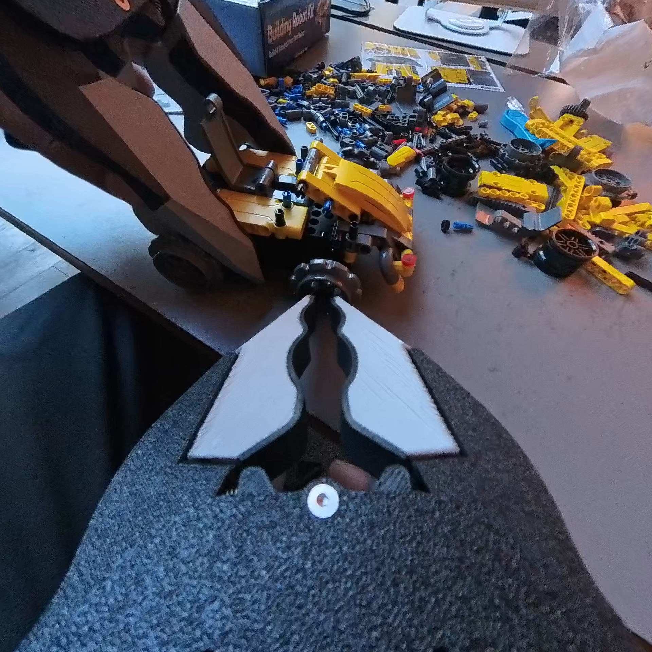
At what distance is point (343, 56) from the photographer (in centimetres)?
38.7

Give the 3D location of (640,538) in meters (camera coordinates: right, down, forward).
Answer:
(0.138, 0.093, 0.120)

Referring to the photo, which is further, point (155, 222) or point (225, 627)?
point (155, 222)

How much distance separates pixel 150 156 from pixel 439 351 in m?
0.168

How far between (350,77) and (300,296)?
357 millimetres

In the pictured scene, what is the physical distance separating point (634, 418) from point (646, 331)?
68 mm

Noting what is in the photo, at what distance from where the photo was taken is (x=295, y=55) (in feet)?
1.170

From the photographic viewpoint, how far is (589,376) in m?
0.159

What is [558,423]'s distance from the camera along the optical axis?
0.471ft

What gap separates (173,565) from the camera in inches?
1.70

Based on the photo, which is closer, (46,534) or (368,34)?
(46,534)

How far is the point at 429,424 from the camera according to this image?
2.79 inches

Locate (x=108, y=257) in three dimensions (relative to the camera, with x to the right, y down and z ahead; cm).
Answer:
(-14.4, -4.5, 18.1)

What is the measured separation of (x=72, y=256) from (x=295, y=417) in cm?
20.5

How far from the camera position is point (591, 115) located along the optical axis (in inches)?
13.45

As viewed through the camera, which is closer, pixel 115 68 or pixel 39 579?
pixel 115 68

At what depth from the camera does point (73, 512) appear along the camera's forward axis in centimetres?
18.5
